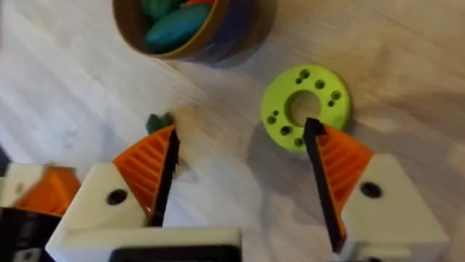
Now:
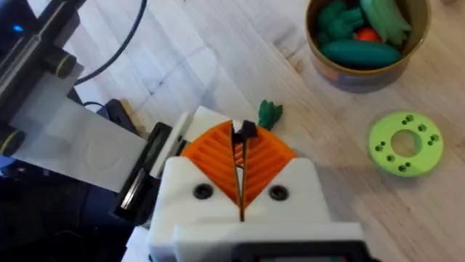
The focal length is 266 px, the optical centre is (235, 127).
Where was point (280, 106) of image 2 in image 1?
[168, 113]
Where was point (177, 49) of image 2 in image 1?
[74, 93]
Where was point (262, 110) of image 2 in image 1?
[148, 124]
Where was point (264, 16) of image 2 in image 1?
hidden
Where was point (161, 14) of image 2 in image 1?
[53, 65]
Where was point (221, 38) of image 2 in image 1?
[102, 65]
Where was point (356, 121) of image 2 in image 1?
[245, 97]
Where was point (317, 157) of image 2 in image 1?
[221, 157]
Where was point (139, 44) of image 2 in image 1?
[47, 103]
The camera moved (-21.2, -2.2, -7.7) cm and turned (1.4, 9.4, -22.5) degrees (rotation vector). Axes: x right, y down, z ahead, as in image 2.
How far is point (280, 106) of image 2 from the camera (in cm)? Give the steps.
Match in image 1: (168, 113)
Lens distortion: small
With the camera's turn undone = (168, 113) rotated by (-1.4, -9.4, 22.5) degrees = (131, 84)
Parallax in x = 131 - 280 = -149 px
Pixels from centre = 131 - 235 = -104 px
Depth = (focal length × move right - pixels from centre × move ahead) / parallax = (266 × (-21.2) - (-104) × (-7.7)) / (-149) = (-5639.2 - 800.8) / (-149) = -6440 / (-149) = 43.2 cm
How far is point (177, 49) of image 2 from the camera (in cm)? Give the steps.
Match in image 1: (74, 93)
Lens distortion: small
With the camera's turn undone = (74, 93) rotated by (-1.4, -9.4, 22.5) degrees = (38, 21)
Parallax in x = 38 - 177 = -139 px
Pixels from centre = 38 - 235 = -197 px
Depth = (focal length × move right - pixels from centre × move ahead) / parallax = (266 × (-21.2) - (-197) × (-7.7)) / (-139) = (-5639.2 - 1516.9) / (-139) = -7156.1 / (-139) = 51.5 cm
